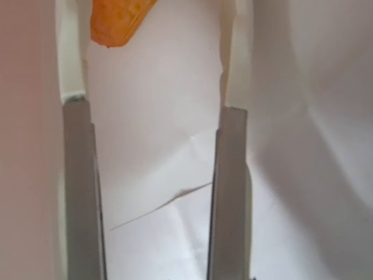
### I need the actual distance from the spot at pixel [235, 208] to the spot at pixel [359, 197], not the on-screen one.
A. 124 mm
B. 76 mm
B

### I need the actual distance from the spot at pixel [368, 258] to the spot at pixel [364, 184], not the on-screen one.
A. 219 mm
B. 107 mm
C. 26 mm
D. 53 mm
C

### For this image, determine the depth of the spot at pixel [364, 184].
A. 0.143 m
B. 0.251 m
A

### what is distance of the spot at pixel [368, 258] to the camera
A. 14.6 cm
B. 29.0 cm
A

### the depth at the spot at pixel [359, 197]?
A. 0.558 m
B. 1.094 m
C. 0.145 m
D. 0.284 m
C

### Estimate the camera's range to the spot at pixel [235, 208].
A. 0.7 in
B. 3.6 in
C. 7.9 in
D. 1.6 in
B

